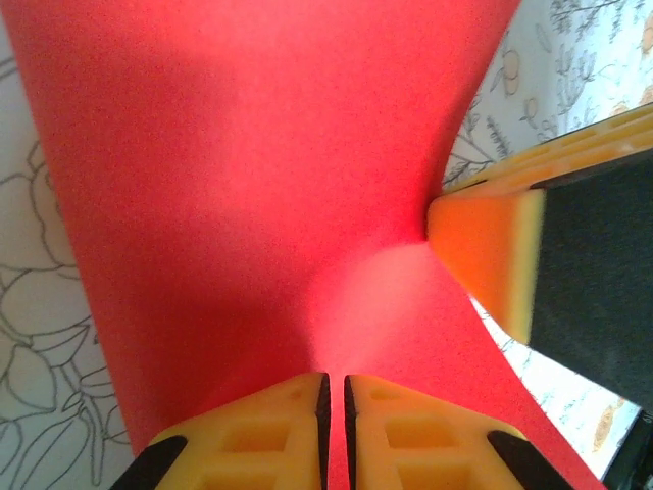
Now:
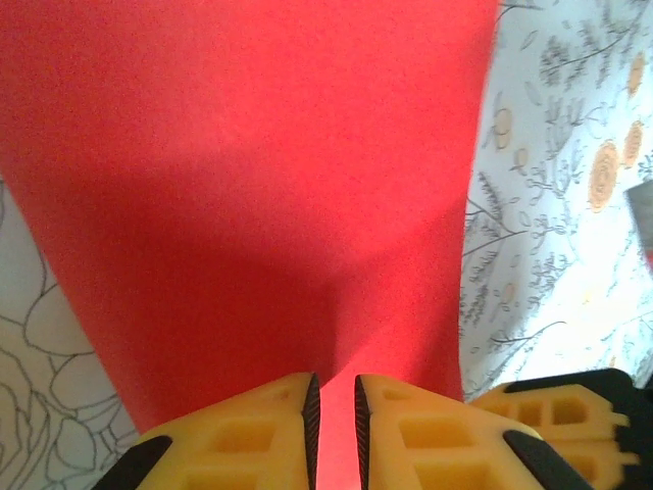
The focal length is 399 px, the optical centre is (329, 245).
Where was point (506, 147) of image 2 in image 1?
[515, 94]
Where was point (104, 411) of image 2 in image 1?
[66, 342]
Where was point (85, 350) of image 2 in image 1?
[42, 266]
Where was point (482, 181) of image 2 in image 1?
[490, 128]
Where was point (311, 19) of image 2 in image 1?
out of view
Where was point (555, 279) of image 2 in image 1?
hidden
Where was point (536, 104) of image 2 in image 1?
[546, 50]
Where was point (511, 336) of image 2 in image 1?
hidden
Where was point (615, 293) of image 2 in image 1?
hidden
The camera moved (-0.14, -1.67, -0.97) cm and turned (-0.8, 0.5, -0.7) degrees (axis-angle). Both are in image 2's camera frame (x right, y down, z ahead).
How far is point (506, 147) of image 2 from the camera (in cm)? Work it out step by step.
Match in image 1: (515, 94)
Lens distortion: small
Without the rotation = (515, 94) rotated by (0.8, -0.5, 0.7) degrees = (514, 90)
Parallax in y = 90 - 147 = -57 px
Pixels from centre = 90 - 245 = -155 px
Depth = (focal length * move down - pixels from centre * move ahead) / parallax = (399 * (-1.67) - (-155) * (-0.97)) / (-57) = (-666.33 - 150.35) / (-57) = -816.68 / (-57) = 14.3 cm
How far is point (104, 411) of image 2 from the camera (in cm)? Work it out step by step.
Match in image 1: (66, 342)
Lens distortion: small
Without the rotation = (66, 342) rotated by (0.8, -0.5, 0.7) degrees = (61, 333)
Parallax in y = 333 - 411 = -78 px
Pixels from centre = 333 - 245 = 88 px
Depth = (focal length * move down - pixels from centre * move ahead) / parallax = (399 * (-1.67) - 88 * (-0.97)) / (-78) = (-666.33 - (-85.36)) / (-78) = -580.97 / (-78) = 7.4 cm
